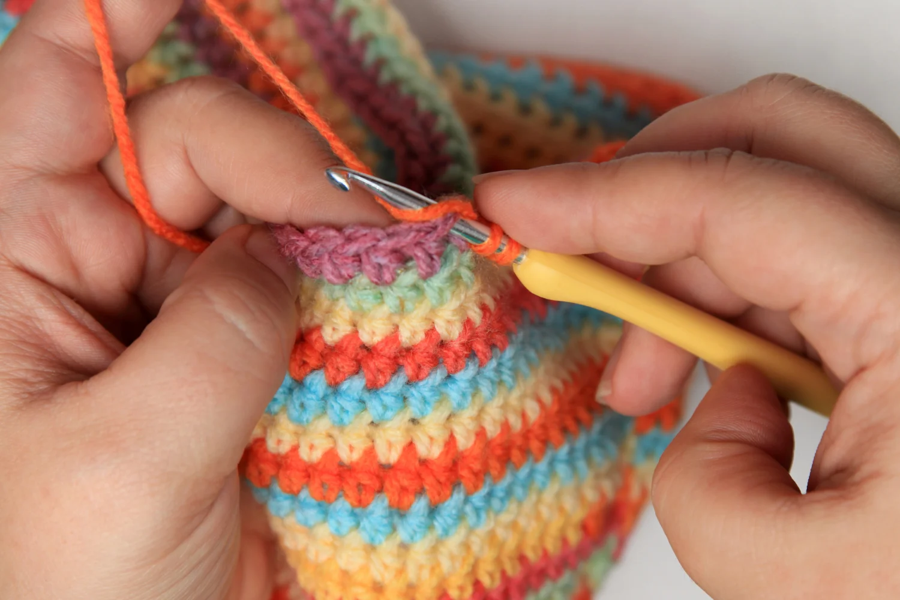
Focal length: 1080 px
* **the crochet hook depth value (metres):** 0.178
